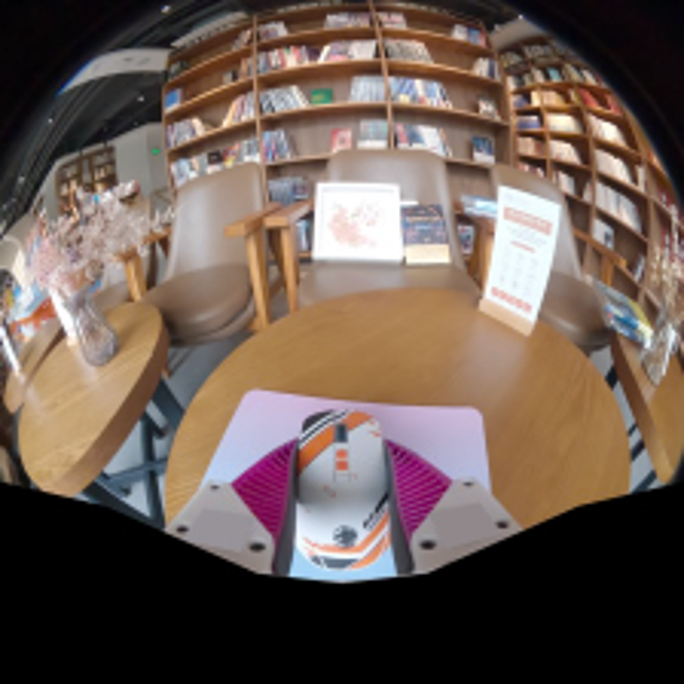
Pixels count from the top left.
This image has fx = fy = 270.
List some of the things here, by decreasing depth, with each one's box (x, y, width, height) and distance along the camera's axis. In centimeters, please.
dark blue book: [473, 137, 22, 28]; 127.1 cm
brown leather chair: [140, 162, 129, 183]; 88.0 cm
white framed picture: [311, 183, 92, 80]; 82.1 cm
brown leather chair: [299, 150, 180, 155]; 80.7 cm
dark blue book: [400, 205, 52, 61]; 79.3 cm
white menu sign: [486, 186, 76, 144]; 28.7 cm
round wooden side table: [165, 290, 464, 238]; 20.7 cm

